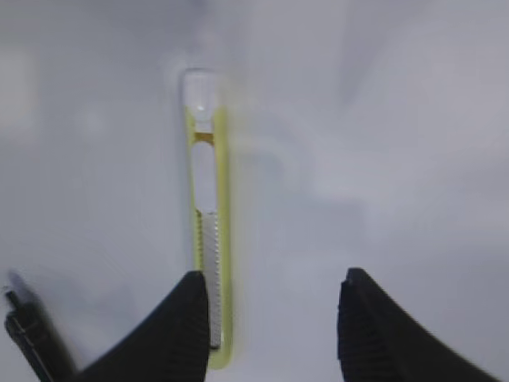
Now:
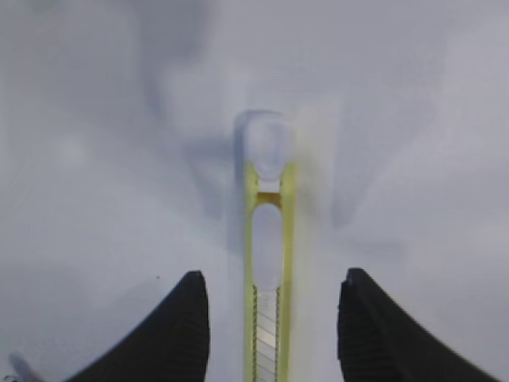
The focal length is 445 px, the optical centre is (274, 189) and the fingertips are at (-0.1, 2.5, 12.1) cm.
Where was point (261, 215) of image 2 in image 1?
[198, 150]
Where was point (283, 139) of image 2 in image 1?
[212, 90]
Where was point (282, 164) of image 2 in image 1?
[212, 109]
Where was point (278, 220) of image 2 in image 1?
[212, 155]
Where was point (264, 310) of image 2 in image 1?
[208, 231]
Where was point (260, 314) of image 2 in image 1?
[204, 234]
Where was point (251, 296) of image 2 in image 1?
[195, 219]
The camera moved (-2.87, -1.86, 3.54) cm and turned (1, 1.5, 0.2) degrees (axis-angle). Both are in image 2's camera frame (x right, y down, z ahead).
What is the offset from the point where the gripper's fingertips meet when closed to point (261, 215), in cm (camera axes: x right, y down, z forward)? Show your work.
Match in image 1: (198, 150)
Lens distortion: small
Corrected for the turn = (198, 150) rotated by (-1, -1.5, -0.2) degrees = (186, 158)
Parallax in x = 186 - 261 = -75 px
Pixels from centre = 186 - 274 = -88 px
Depth = (focal length * move right - pixels from centre * move ahead) / parallax = (445 * (-2.87) - (-88) * 3.54) / (-75) = (-1277.15 - (-311.52)) / (-75) = -965.63 / (-75) = 12.9 cm
Right of the camera = (x - centre x) * depth / focal length = (261 - 274) * 12.9 / 445 = -0.4 cm
Down from the camera = (y - centre y) * depth / focal length = (215 - 189) * 12.9 / 445 = 0.8 cm
Offset = (right, down, depth) - fingertips = (-0.4, 0.8, 12.9) - (-0.1, 2.5, 12.1) = (-0.3, -1.7, 0.8) cm
Between the fingers? maybe
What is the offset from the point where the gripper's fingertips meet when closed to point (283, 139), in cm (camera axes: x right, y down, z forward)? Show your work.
Match in image 1: (212, 90)
Lens distortion: small
Corrected for the turn = (212, 90) rotated by (-1, -1.5, -0.2) degrees = (200, 98)
Parallax in x = 200 - 283 = -83 px
Pixels from centre = 200 - 274 = -74 px
Depth = (focal length * move right - pixels from centre * move ahead) / parallax = (445 * (-2.87) - (-74) * 3.54) / (-83) = (-1277.15 - (-261.96)) / (-83) = -1015.19 / (-83) = 12.2 cm
Right of the camera = (x - centre x) * depth / focal length = (283 - 274) * 12.2 / 445 = 0.2 cm
Down from the camera = (y - centre y) * depth / focal length = (139 - 189) * 12.2 / 445 = -1.4 cm
Offset = (right, down, depth) - fingertips = (0.2, -1.4, 12.2) - (-0.1, 2.5, 12.1) = (0.3, -3.9, 0.1) cm
Between the fingers? no
